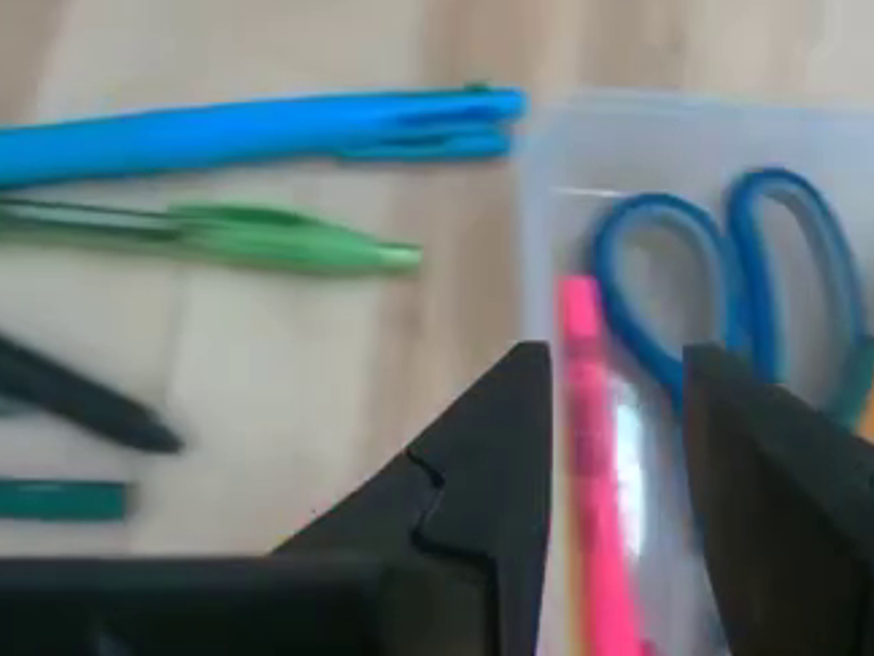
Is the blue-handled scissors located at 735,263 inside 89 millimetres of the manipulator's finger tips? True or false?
false

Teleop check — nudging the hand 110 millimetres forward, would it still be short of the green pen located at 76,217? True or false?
false

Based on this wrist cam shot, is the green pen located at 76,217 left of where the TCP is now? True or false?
true

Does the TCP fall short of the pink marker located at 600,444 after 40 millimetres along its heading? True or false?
true

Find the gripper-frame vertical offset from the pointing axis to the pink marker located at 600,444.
down by 64 millimetres

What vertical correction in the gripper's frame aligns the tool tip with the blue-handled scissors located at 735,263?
down by 34 millimetres

